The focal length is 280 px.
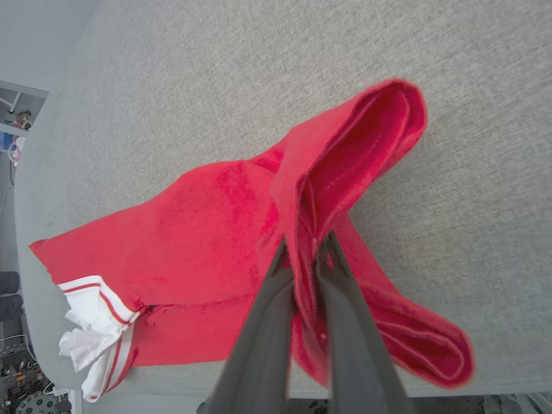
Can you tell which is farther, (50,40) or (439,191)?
(50,40)

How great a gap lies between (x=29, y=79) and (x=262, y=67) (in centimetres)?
88.7

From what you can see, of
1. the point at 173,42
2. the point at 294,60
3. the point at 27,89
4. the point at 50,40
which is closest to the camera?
the point at 294,60

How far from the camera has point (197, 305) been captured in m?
0.224

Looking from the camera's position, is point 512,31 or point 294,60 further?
point 294,60

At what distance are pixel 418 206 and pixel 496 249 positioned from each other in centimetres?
3.8

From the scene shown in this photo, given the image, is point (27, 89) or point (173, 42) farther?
point (27, 89)

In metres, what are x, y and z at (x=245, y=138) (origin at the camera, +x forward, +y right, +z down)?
(0.192, -0.020, -0.046)

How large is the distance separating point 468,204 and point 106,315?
11.89 inches

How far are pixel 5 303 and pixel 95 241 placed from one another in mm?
2334

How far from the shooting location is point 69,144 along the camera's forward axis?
1.226 ft

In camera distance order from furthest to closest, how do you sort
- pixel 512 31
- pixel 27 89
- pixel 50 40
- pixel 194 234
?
pixel 27 89, pixel 50 40, pixel 194 234, pixel 512 31

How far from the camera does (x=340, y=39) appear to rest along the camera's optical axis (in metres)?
0.151

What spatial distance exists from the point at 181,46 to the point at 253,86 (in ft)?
0.300

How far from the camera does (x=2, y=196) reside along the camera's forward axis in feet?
8.348

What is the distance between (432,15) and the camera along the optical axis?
0.125 metres

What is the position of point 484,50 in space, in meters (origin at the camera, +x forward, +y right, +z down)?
(0.113, 0.091, -0.069)

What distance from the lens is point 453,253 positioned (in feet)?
0.416

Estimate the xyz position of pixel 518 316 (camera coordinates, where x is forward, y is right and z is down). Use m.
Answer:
(0.114, 0.107, 0.049)

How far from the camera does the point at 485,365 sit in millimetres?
124

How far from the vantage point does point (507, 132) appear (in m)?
0.110

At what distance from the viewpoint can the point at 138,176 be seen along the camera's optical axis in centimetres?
27.0

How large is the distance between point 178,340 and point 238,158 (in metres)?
0.167
